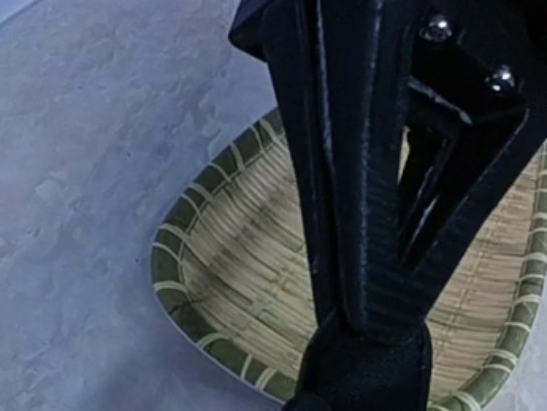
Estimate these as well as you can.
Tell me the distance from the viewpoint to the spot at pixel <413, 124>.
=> 136 mm
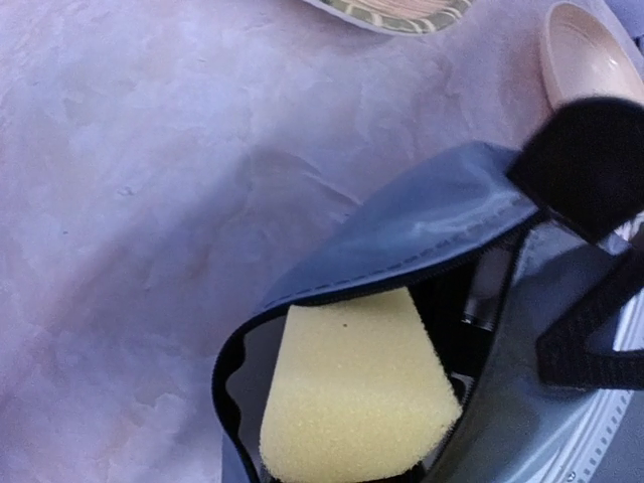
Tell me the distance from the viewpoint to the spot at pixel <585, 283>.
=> 89 mm
